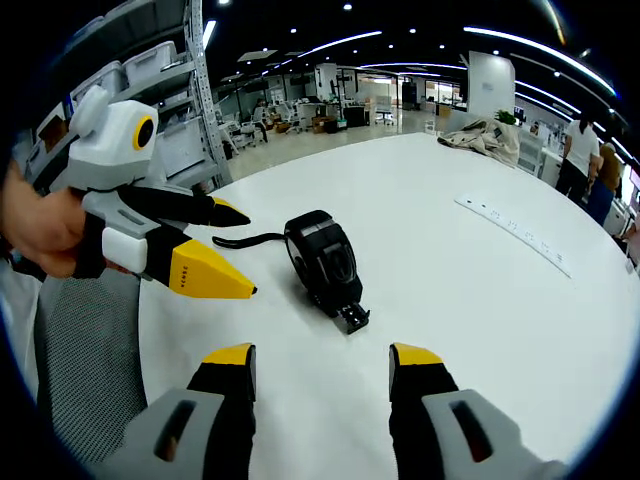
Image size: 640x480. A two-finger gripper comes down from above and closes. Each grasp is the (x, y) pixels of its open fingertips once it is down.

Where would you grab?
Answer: [[297, 277], [355, 246]]

